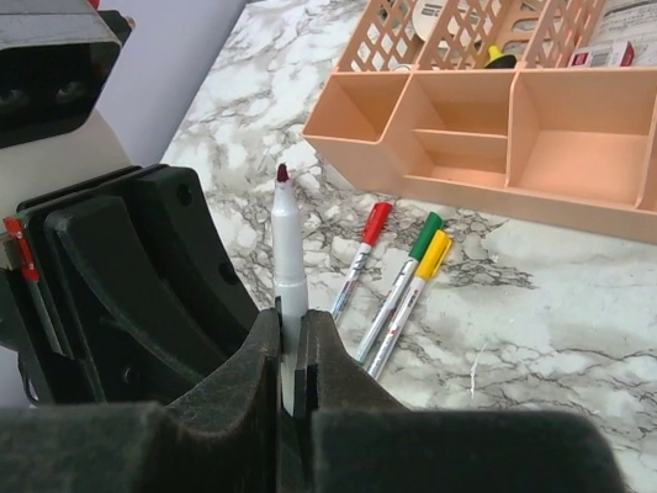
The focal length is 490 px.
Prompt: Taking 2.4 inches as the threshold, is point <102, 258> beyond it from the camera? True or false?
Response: True.

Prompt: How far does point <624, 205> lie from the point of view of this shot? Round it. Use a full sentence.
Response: In camera coordinates, point <624, 205> has a depth of 29 centimeters.

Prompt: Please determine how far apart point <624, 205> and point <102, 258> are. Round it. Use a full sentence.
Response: In the real scene, point <624, 205> and point <102, 258> are separated by 28 centimeters, point to point.

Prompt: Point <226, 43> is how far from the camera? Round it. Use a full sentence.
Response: Point <226, 43> lies at roughly 74 centimeters from the camera.

